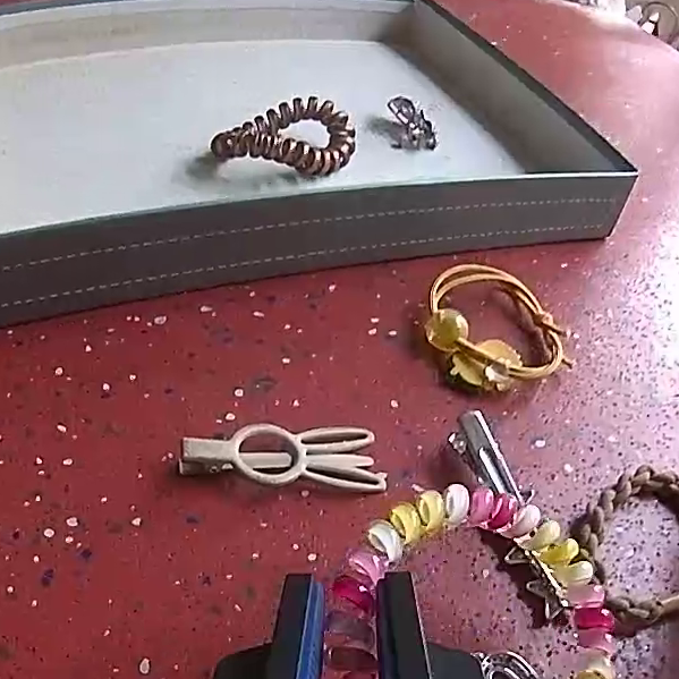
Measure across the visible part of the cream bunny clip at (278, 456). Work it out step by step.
Physical size ≈ 5.3 cm
Edge pixels: (179, 451), (372, 461)
Size in the image = sqrt((372 - 179)^2 + (461 - 451)^2) = 193 px
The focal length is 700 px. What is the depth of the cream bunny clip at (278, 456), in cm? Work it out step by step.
Depth = focal length * physical size / size in the image = 700 * 5.3 / 193 = 19.2 cm
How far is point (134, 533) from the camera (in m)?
0.169
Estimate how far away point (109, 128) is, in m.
0.275
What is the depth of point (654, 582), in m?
0.188
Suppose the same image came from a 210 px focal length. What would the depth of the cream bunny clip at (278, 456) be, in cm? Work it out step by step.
Depth = focal length * physical size / size in the image = 210 * 5.3 / 193 = 5.8 cm
